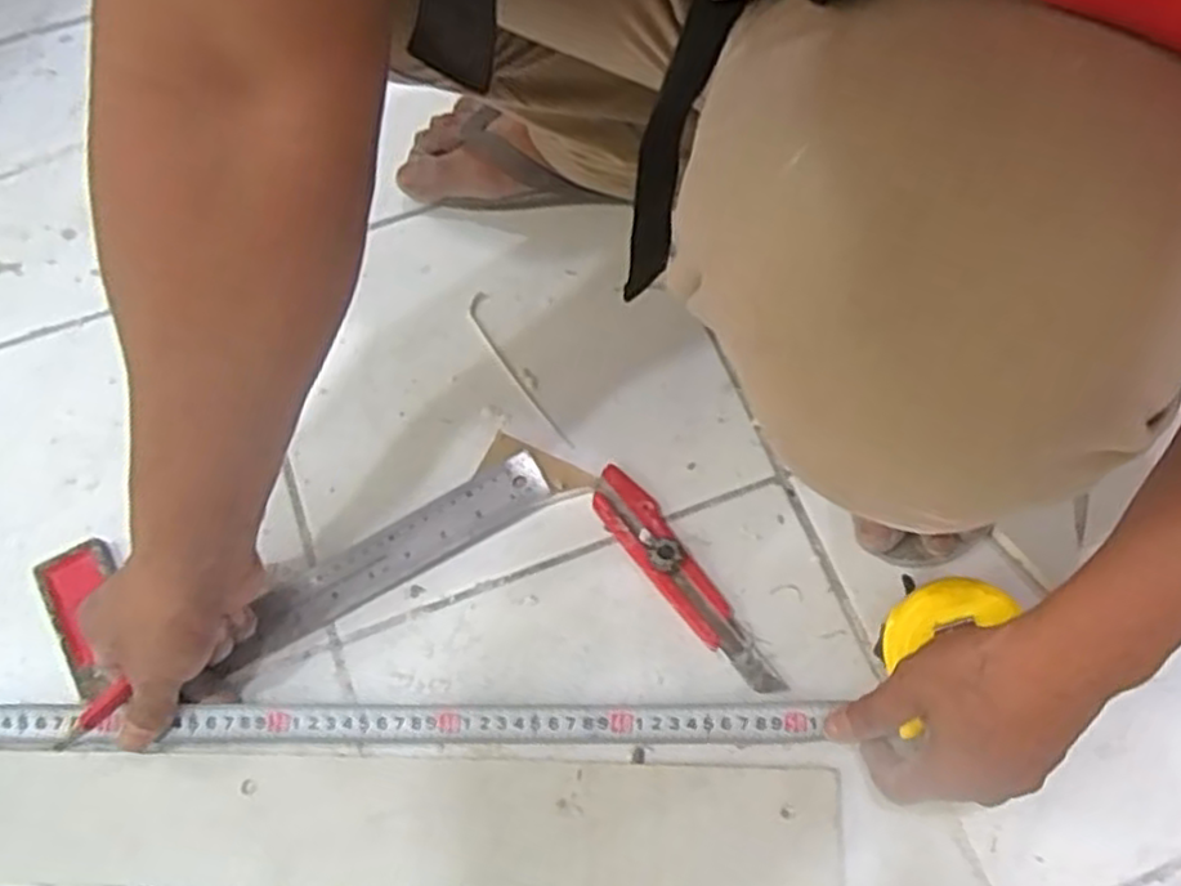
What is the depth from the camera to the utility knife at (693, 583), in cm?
53.4
